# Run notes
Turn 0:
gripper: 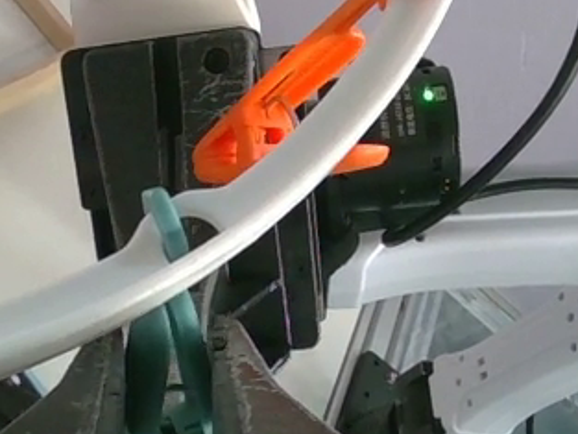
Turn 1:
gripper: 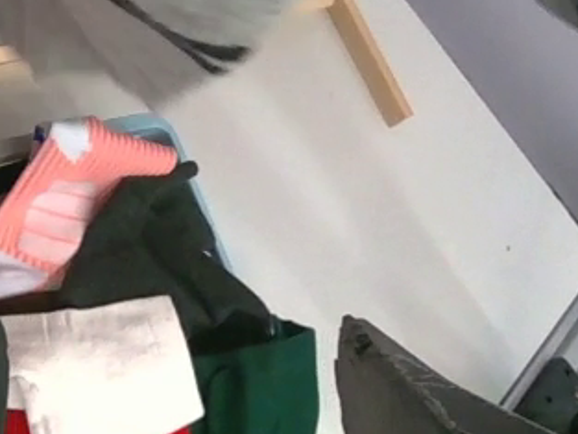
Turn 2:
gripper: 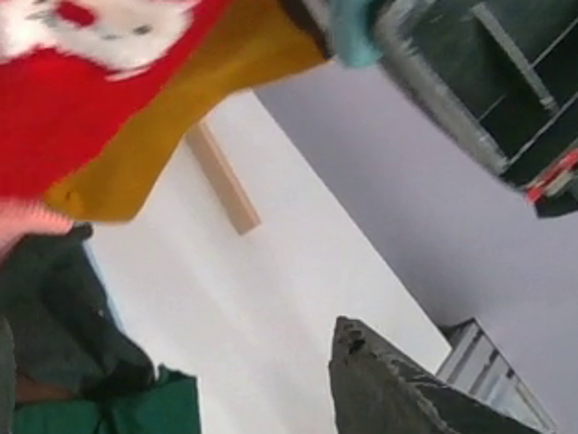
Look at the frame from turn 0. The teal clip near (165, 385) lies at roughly 12.4 cm from the camera.
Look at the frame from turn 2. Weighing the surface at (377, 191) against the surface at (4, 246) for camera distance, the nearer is the surface at (4, 246).
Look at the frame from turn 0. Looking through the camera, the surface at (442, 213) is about 35.1 cm away.
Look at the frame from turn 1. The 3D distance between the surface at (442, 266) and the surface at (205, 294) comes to 31.6 cm.
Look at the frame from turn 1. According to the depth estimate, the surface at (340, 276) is 67.6 cm from the camera.
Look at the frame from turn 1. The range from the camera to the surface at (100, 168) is 46.2 cm.
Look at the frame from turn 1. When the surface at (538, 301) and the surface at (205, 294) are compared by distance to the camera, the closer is the surface at (205, 294).
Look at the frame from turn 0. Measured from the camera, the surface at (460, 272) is 39.8 cm away.
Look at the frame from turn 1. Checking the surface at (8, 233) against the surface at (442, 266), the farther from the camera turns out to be the surface at (442, 266).
